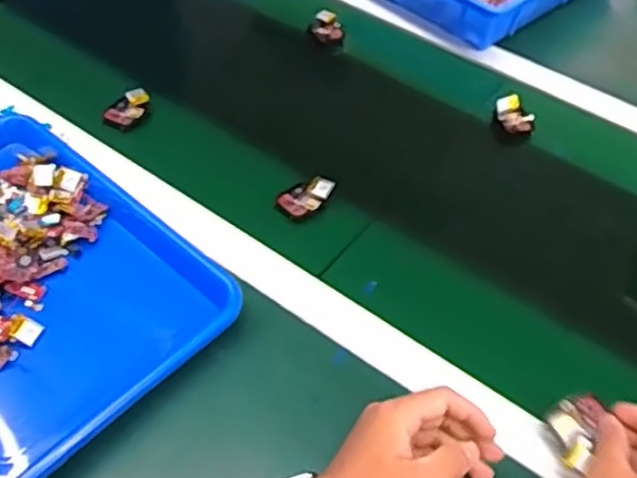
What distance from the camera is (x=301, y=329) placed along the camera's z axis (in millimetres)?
563

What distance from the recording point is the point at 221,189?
2.230 feet

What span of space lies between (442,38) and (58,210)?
19.90 inches

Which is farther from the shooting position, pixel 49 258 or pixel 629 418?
pixel 49 258

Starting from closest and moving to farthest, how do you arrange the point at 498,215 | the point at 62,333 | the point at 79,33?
the point at 62,333, the point at 498,215, the point at 79,33

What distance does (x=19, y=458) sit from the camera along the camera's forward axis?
481 millimetres

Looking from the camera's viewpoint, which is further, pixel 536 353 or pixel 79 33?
pixel 79 33

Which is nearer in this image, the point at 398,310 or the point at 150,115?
the point at 398,310

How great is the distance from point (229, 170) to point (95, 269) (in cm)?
17.0

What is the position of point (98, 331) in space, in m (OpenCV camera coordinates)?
(-0.177, 0.074, 0.553)

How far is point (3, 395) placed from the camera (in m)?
0.510

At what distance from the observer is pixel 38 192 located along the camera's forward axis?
0.616 metres

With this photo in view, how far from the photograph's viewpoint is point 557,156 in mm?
756

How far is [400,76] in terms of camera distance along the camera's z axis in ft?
2.671

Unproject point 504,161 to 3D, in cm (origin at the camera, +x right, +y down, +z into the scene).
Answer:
(20.4, -8.5, 77.4)

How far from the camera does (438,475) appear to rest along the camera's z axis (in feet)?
1.413

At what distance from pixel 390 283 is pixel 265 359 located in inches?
5.46

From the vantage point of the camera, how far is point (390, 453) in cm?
43.0

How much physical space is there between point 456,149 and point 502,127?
0.181 feet

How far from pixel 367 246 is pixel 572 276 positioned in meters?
0.273

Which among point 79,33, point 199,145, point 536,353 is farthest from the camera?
point 79,33

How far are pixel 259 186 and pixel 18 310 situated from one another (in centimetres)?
24.6

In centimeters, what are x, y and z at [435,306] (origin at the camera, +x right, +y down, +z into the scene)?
(10.4, 6.0, 62.4)
